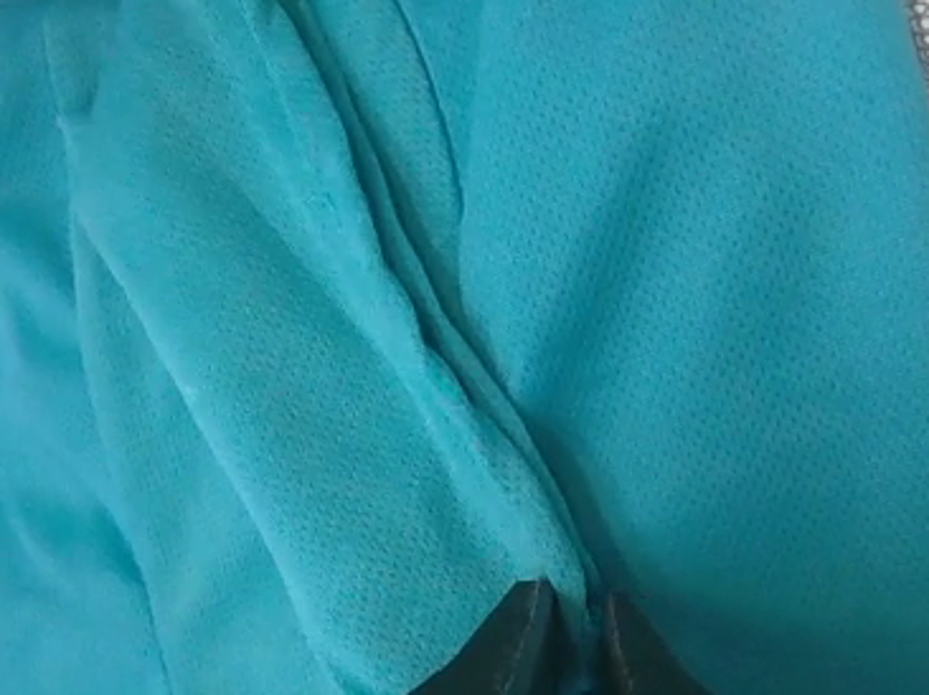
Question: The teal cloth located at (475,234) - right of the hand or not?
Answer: No.

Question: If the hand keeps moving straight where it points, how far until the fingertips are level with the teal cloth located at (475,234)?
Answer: Roughly 4.4 cm ahead of the tips.

